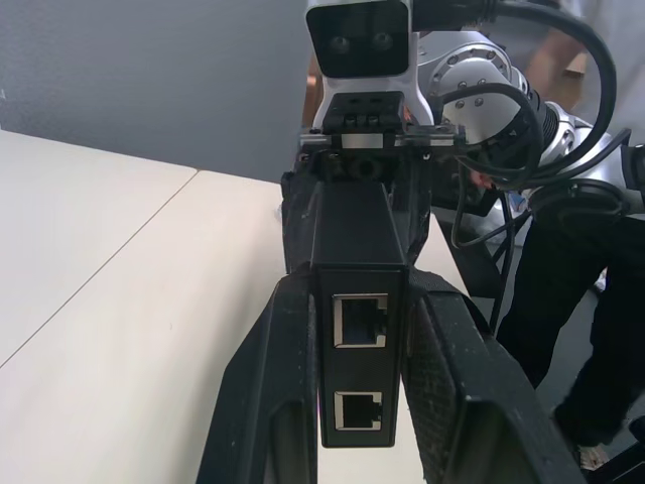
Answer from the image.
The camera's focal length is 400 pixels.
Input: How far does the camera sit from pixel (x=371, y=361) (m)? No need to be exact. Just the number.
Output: 0.09
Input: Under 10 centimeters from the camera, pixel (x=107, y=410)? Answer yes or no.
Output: no
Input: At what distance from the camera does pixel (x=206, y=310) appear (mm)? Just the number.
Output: 357
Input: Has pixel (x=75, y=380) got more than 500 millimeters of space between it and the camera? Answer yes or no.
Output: no
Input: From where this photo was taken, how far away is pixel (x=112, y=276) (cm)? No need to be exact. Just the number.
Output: 38
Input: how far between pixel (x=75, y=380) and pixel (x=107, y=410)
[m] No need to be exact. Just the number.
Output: 0.04
